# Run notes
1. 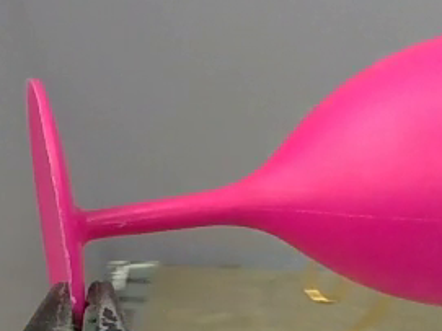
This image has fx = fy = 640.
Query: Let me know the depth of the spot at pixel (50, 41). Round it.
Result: 24 inches
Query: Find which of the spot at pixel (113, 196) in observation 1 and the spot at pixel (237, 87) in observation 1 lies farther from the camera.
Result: The spot at pixel (113, 196) in observation 1
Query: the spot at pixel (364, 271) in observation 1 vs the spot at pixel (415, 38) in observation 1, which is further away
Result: The spot at pixel (415, 38) in observation 1
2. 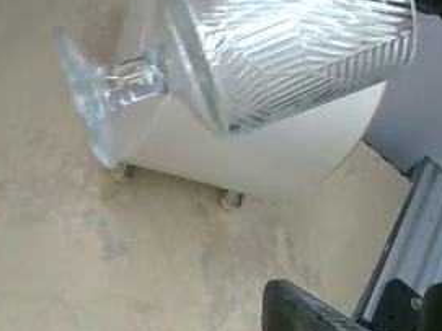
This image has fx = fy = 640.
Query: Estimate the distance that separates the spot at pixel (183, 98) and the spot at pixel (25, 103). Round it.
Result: 17 inches
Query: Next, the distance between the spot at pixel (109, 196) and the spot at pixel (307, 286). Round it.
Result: 9 inches
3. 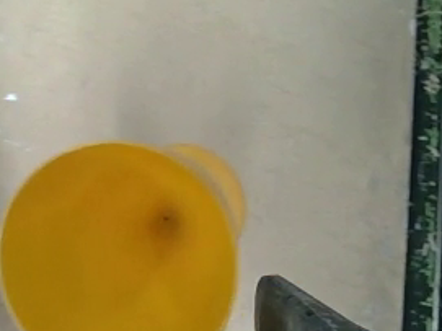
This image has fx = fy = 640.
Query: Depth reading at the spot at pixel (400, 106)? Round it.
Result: 14 inches
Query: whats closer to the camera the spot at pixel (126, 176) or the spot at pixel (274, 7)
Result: The spot at pixel (126, 176)
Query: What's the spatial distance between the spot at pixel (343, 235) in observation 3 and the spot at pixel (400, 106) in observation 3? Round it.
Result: 3 inches
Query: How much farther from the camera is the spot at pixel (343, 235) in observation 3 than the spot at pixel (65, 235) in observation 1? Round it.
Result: 9 inches
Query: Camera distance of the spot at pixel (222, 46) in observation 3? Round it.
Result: 15 inches
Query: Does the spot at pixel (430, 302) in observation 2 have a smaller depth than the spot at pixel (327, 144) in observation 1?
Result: No
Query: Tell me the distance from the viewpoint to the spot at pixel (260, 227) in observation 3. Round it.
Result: 15 inches
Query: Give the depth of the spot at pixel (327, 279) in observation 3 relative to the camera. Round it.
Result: 15 inches
